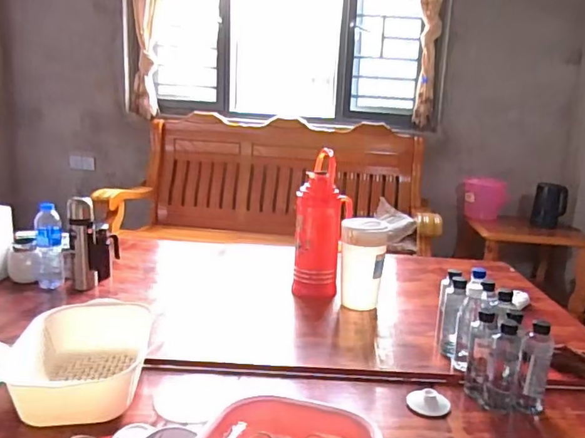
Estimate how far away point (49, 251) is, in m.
1.336
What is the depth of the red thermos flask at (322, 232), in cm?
144.1
